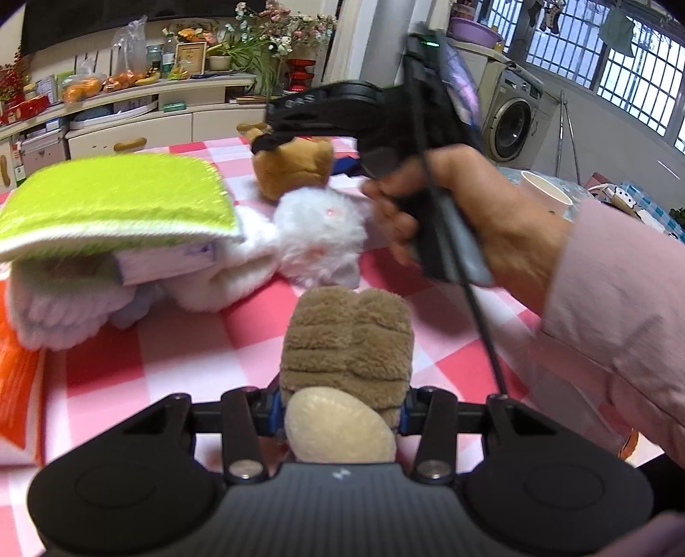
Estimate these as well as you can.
Depth of the green towel at 116,201 from the viewer?
A) 0.095m B) 0.051m C) 0.028m
A
Between the brown plush at 347,342 and the green towel at 116,201, how far is it?
A) 0.102m B) 0.165m C) 0.063m
A
Does point 116,193 lie farther from the camera than point 223,277?
A) Yes B) No
B
How far is the brown plush at 347,342 from where the picture was taken?
A) 0.197m B) 0.058m C) 0.106m
C
depth of point 135,227
A) 0.093m B) 0.043m
A
What's the distance to point 327,419 from the camera position?
A) 0.094m B) 0.062m
A
